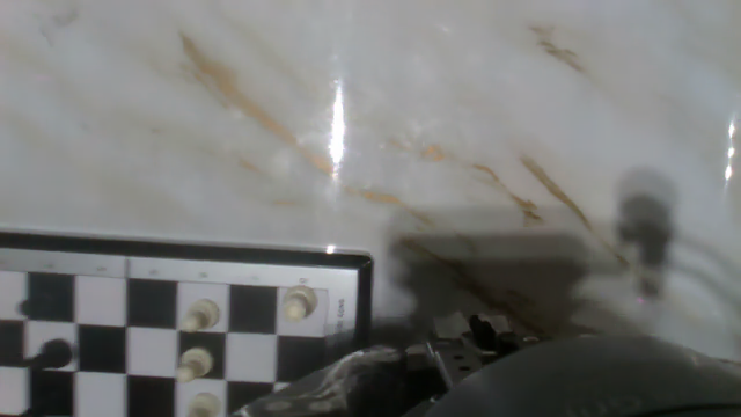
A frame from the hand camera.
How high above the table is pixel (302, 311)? ~17 mm
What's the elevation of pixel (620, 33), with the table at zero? ~0 mm
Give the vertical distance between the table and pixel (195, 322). ~15 mm
